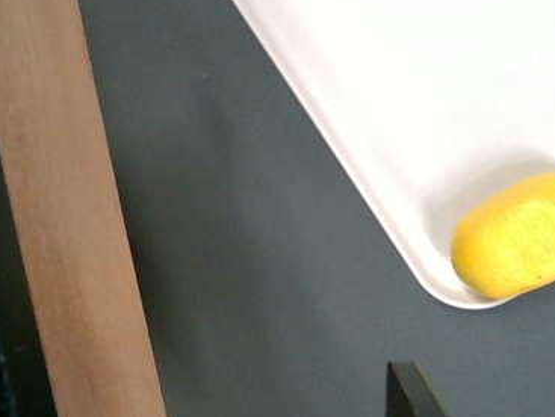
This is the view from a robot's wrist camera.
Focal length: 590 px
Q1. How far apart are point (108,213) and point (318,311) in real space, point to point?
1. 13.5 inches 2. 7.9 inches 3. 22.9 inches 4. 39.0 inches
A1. 2

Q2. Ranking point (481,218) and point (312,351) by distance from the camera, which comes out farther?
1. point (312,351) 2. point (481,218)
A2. 1

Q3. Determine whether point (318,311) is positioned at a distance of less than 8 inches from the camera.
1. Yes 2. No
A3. 2

